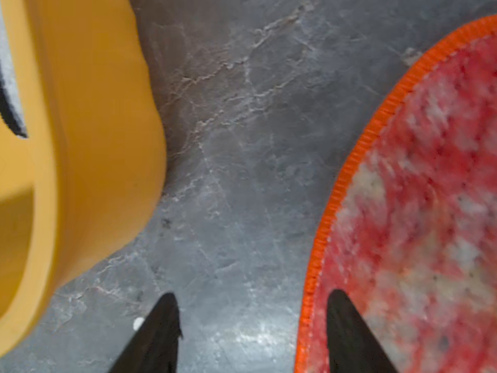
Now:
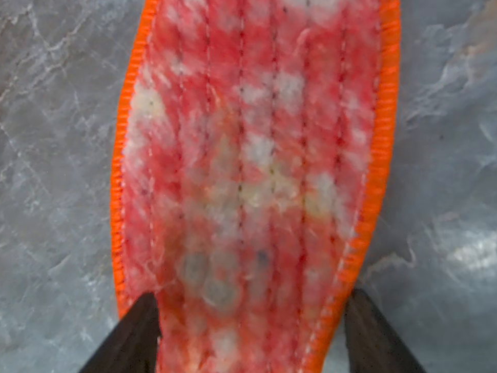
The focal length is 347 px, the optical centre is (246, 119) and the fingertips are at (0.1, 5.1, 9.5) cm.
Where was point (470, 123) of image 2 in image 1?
out of view
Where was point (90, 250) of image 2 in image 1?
[258, 263]
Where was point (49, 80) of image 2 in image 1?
[250, 119]
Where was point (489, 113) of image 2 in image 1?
out of view
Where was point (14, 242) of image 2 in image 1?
[190, 239]
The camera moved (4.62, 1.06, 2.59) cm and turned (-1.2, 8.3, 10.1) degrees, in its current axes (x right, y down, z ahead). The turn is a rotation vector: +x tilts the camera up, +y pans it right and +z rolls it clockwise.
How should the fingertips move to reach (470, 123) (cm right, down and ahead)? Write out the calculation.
In image 1: out of view, so can't triangulate
Estimated depth ~ 8.5 cm
Right of the camera = (x - centre x) * depth / focal length = (470 - 246) * 8.5 / 347 = 5.5 cm
Down from the camera = (y - centre y) * depth / focal length = (123 - 119) * 8.5 / 347 = 0.1 cm
Offset = (right, down, depth) - fingertips = (5.5, 0.1, 8.5) - (0.1, 5.1, 9.5) = (5.4, -5.0, -1.0) cm
Between the fingers? no
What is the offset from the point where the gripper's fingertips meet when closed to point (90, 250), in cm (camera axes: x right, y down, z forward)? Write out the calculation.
In image 1: (258, 263)
Lens distortion: small
With the camera's turn undone = (258, 263) rotated by (1.2, -8.3, -10.1) degrees = (232, 255)
Parallax in x = 232 - 90 = 142 px
Pixels from centre = 232 - 246 = -14 px
Depth = (focal length * move right - pixels from centre * move ahead) / parallax = (347 * 4.62 - (-14) * 2.59) / 142 = (1603.14 - (-36.26)) / 142 = 1639.4 / 142 = 11.5 cm
Right of the camera ~ -5.2 cm
Down from the camera ~ 4.1 cm
Offset = (right, down, depth) - fingertips = (-5.2, 4.1, 11.5) - (0.1, 5.1, 9.5) = (-5.3, -1.0, 2.0) cm
Between the fingers? no
